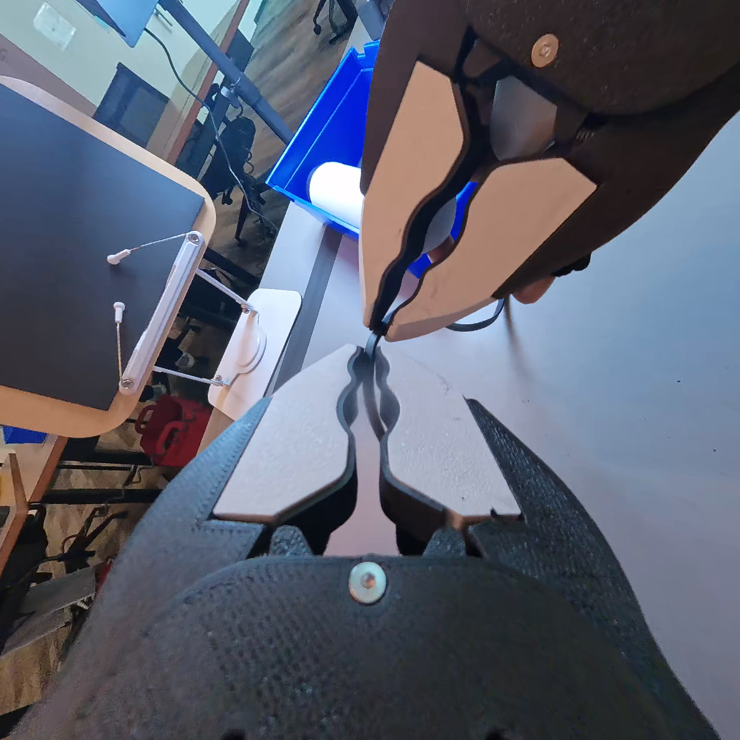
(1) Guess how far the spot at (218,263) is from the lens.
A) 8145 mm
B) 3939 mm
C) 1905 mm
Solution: C)
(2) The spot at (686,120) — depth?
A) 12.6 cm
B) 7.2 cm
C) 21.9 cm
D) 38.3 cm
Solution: B)
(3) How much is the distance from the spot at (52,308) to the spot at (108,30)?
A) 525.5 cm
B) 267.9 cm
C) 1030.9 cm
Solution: A)
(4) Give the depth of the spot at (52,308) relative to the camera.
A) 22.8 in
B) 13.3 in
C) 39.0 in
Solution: B)
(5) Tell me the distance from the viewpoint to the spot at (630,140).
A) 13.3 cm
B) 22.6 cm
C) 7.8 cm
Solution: C)
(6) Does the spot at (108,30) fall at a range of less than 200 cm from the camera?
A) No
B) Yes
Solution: A)
